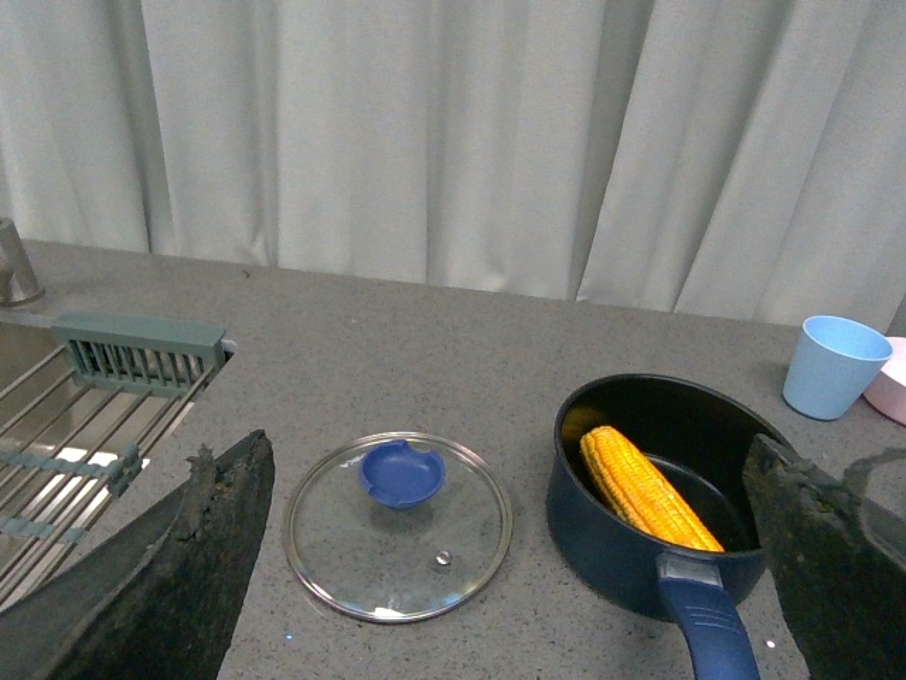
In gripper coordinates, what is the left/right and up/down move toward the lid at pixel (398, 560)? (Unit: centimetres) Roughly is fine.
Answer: 5 cm to the left and 26 cm down.
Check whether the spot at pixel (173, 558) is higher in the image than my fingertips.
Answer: No.
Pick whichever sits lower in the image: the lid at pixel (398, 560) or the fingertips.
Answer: The lid at pixel (398, 560).
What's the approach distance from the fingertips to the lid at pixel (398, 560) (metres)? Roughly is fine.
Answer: 0.19 m.
